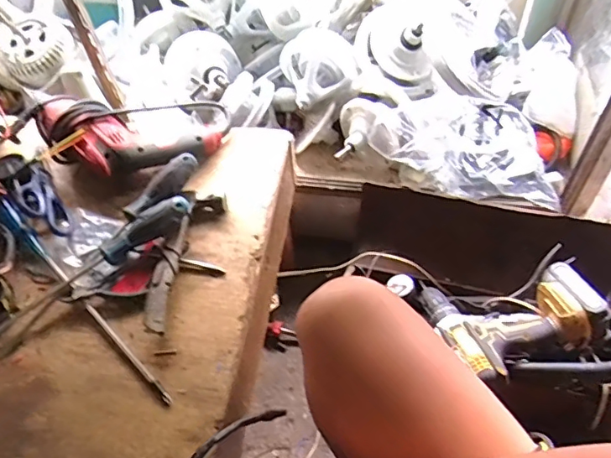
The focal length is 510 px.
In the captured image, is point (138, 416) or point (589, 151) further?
point (589, 151)

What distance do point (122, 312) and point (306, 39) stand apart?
56.1 cm

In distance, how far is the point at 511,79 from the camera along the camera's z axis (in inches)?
34.89

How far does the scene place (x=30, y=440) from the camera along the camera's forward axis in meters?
0.514

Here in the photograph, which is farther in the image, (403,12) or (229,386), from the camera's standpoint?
(403,12)

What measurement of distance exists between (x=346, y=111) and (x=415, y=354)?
0.529 m

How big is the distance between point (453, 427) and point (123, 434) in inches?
12.49

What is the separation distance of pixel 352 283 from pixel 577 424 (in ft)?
1.455

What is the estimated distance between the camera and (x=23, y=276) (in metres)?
0.635

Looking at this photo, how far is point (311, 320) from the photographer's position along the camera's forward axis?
47.2 centimetres

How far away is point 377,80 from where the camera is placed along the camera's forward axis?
2.821ft

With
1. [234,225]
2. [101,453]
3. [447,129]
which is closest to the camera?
[101,453]

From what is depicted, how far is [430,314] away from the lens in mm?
773

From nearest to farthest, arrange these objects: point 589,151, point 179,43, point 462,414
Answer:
point 462,414
point 589,151
point 179,43

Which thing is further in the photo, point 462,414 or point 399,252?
point 399,252

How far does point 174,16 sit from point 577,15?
78.1 cm

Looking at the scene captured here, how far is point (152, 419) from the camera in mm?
517

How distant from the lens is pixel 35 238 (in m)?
0.655

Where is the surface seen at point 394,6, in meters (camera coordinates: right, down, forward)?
(0.153, -0.379, 0.860)

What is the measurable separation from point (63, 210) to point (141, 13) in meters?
0.594

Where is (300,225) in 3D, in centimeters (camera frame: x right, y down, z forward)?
(-0.8, -0.7, 94.8)

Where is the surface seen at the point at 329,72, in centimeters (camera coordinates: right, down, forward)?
(4.2, -27.3, 88.5)

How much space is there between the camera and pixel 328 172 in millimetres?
938
